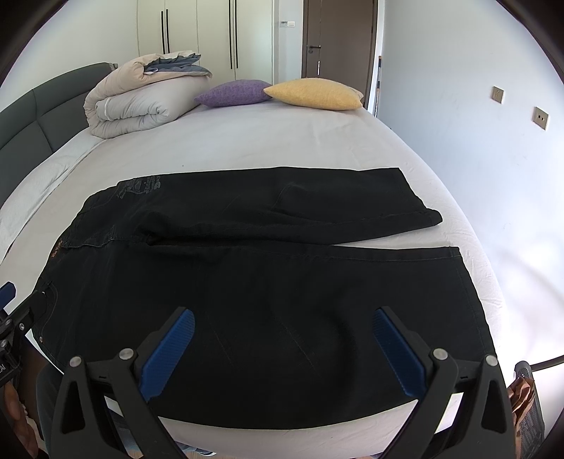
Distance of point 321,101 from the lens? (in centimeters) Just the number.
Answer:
74.4
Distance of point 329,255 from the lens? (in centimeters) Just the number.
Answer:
25.6
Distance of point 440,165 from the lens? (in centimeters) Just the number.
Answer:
114.0
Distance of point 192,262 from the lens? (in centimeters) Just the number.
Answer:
25.0
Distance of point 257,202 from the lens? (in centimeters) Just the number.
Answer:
32.7
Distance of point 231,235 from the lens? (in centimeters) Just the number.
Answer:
27.6
